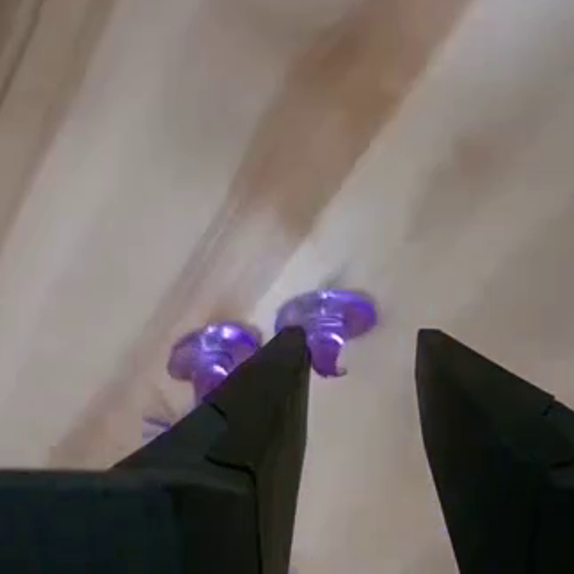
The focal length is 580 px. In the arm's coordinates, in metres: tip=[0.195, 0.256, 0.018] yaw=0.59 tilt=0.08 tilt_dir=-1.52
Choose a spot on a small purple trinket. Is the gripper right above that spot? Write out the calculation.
Small purple trinket: pixel (215, 349)
Going straight down, the gripper lands at: (365, 295)
Offset right in the picture ≈ -0.036 m
Offset up in the picture ≈ -0.014 m
Picture right, in the arm's axes = (cos(yaw), sin(yaw)) = (cos(0.59), sin(0.59)) = (0.831, 0.556)
Picture up, in the arm's axes = (-sin(yaw), cos(yaw)) = (-0.556, 0.831)
Move = offset right × picture right + offset up × picture up = -0.036 × (0.831, 0.556) + (-0.014) × (-0.556, 0.831) = (-0.022, -0.032) m
Target = tip + move = (0.195, 0.256) + (-0.022, -0.032) = (0.173, 0.224) m
Length of the move = √((-0.022)² + (-0.032)²) = 0.039 m
Lined up (within 0.02 m)? 0.039 ≥ 0.02, so no
